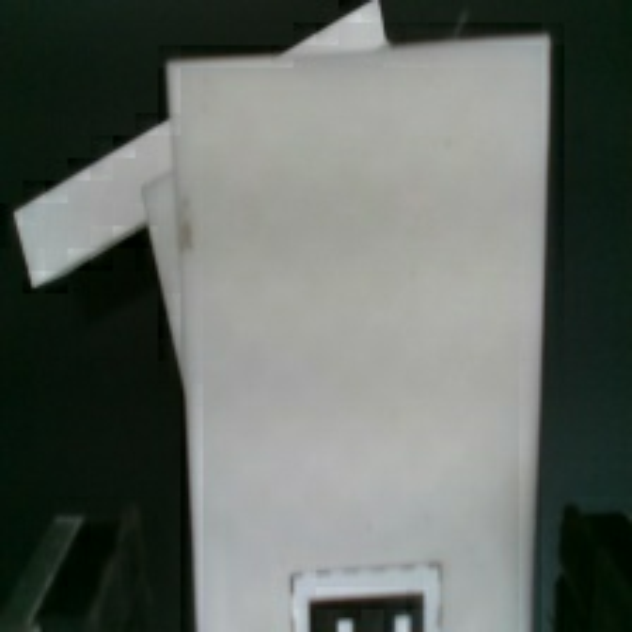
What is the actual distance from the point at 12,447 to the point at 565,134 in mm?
305

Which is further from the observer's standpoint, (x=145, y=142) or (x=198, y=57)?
(x=198, y=57)

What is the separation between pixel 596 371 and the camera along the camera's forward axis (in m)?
0.247

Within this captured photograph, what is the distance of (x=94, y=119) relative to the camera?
0.222 metres

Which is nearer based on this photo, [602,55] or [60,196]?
[60,196]

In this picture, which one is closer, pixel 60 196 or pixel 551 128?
pixel 60 196

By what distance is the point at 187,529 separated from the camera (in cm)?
24.5

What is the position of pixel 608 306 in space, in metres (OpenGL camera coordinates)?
(0.157, 0.001, -0.244)

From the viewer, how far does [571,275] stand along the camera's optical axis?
241mm

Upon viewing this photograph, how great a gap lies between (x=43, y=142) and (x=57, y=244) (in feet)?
0.147

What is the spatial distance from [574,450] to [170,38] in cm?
24.9

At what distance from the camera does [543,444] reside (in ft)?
0.819

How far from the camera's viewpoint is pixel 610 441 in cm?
25.1

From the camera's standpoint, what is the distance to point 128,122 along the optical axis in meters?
0.223

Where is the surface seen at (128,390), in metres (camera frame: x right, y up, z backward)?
(-0.101, -0.024, -0.236)

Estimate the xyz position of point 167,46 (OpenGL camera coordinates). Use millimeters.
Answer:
(-75, 73, -221)

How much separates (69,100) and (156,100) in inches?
1.67

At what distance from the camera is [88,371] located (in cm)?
23.4

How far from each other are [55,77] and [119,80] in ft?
0.103

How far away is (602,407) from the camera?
0.818 feet

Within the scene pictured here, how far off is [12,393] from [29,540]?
4.6 cm
